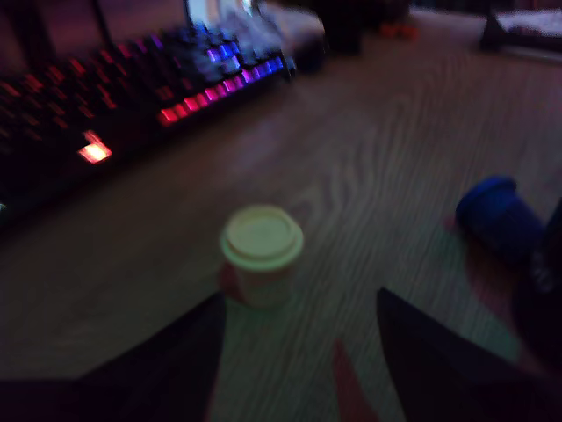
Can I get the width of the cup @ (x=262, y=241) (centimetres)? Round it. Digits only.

3

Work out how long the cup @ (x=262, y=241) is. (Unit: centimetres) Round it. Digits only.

5

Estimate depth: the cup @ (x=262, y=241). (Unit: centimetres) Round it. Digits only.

18

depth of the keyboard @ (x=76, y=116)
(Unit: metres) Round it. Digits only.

0.28

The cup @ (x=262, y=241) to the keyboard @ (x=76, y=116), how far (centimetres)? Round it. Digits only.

19

